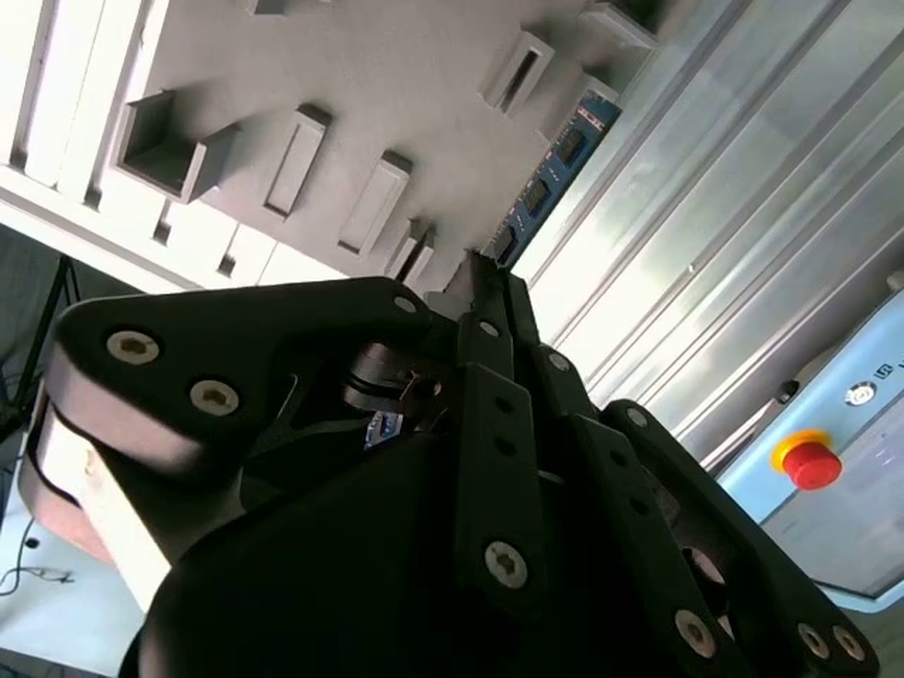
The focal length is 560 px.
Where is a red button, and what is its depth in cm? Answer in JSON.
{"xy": [811, 465], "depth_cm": 32.5}
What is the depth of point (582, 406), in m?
0.119
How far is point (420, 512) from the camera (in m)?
0.076
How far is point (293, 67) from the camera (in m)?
0.270
